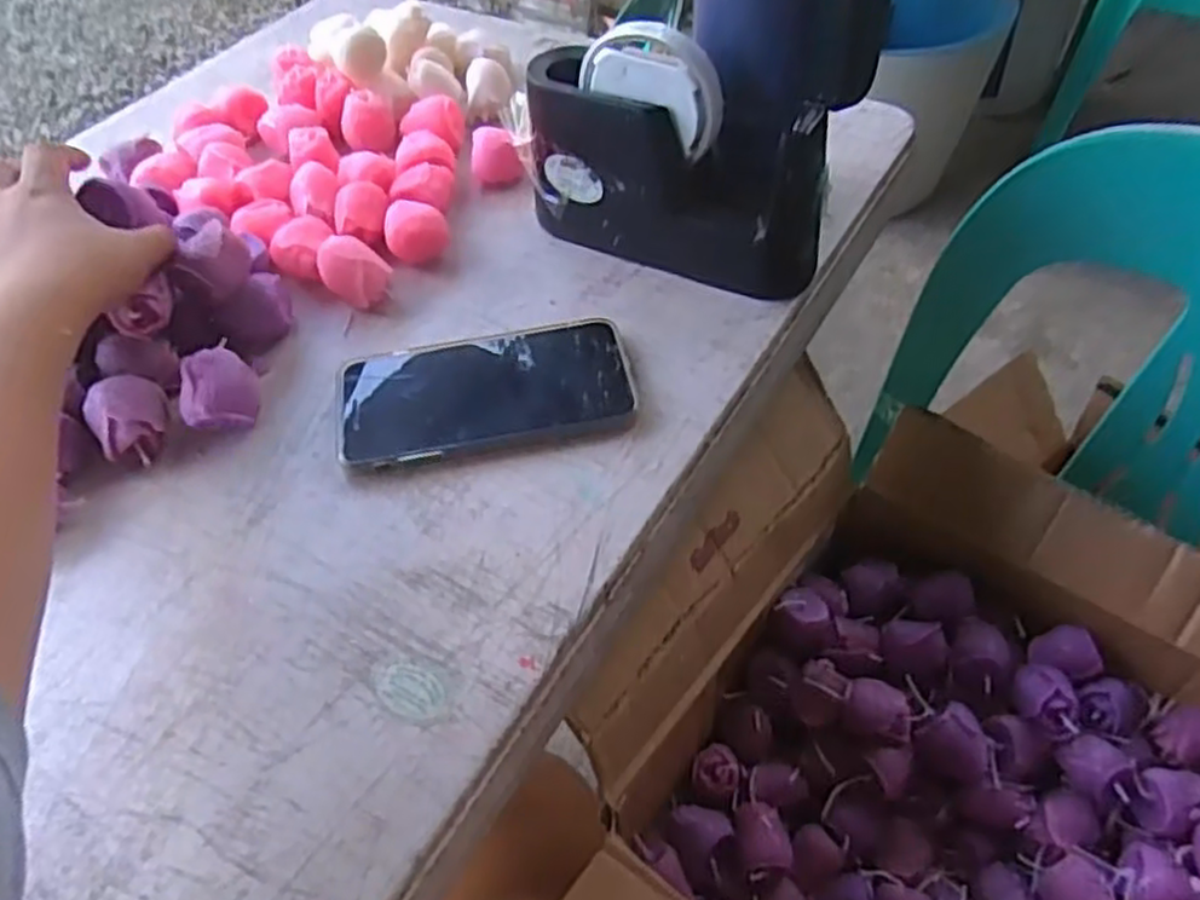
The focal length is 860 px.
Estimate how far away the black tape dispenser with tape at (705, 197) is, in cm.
50.9
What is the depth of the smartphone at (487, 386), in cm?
46.7
